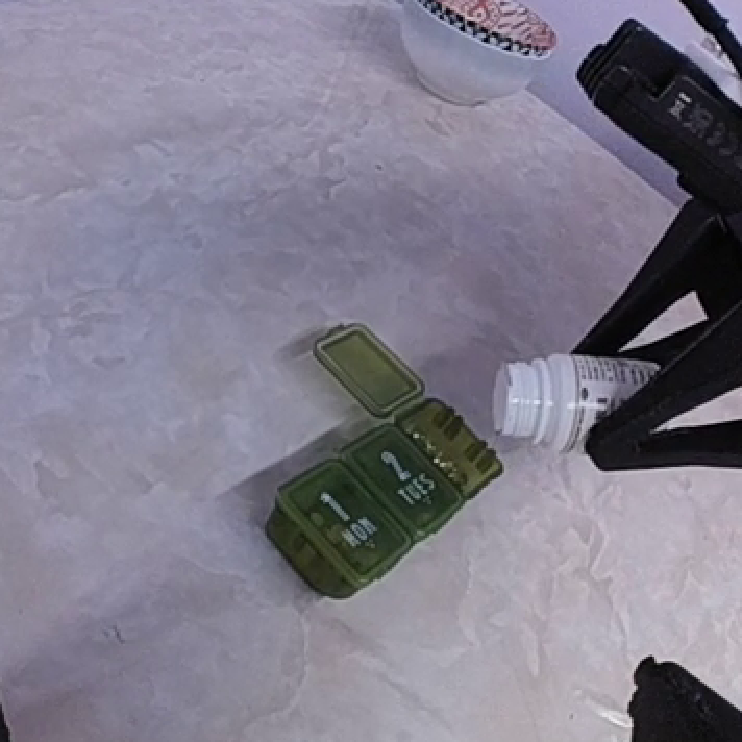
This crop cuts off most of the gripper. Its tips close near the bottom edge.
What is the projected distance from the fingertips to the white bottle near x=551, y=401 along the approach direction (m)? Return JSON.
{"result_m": 0.14}

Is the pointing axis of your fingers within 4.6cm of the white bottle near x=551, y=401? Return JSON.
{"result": false}

